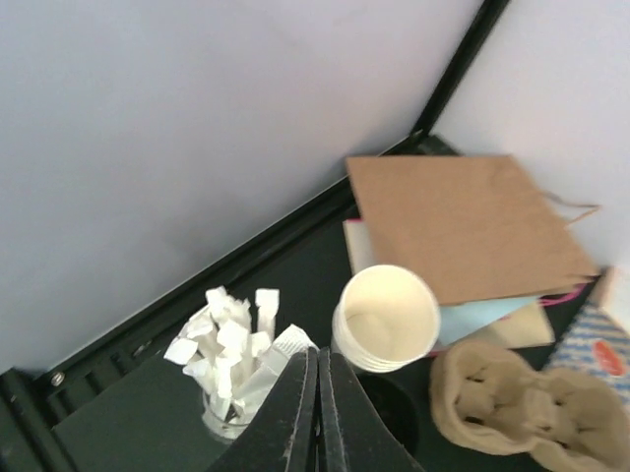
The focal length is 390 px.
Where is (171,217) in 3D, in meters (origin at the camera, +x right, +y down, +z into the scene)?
(-0.150, -0.021, 0.400)

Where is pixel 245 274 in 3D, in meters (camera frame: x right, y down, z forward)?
(-0.095, 0.049, 0.519)

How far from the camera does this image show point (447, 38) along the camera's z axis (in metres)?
0.563

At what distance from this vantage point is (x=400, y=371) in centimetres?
47.8

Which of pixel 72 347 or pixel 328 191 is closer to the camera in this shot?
pixel 72 347

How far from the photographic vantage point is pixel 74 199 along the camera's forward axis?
0.293 metres

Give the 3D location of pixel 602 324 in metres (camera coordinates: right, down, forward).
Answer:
(0.422, 0.126, 0.561)

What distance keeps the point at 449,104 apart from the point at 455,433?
56.0cm

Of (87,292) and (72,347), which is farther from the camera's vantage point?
(72,347)

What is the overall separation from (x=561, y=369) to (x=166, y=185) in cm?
46.7

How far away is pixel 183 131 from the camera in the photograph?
0.323 meters

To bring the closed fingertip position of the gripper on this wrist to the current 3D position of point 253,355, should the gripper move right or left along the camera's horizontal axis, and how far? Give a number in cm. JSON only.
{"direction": "left", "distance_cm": 3.9}

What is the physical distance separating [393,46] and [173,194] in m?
0.315

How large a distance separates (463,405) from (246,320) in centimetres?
30.9

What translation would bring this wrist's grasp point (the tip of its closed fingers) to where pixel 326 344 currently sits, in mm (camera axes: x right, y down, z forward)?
(12, 99, 382)

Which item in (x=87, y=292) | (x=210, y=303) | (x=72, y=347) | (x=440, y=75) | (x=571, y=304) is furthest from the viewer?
(x=440, y=75)

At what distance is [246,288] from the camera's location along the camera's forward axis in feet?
1.650

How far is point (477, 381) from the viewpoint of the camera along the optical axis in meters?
0.452

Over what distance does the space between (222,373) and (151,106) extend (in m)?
0.196

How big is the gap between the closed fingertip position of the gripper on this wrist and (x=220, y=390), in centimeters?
16.6

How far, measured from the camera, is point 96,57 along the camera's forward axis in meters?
0.228

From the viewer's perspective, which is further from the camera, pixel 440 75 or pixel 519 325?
pixel 440 75

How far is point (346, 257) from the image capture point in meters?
0.551

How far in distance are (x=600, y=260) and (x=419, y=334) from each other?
1.613 ft

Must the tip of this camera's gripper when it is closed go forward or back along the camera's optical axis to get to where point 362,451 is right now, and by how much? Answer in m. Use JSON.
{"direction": "back", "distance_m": 0.044}

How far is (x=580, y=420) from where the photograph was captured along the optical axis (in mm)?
445

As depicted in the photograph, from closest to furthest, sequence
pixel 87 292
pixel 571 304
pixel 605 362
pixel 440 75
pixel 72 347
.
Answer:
pixel 87 292 → pixel 72 347 → pixel 605 362 → pixel 571 304 → pixel 440 75
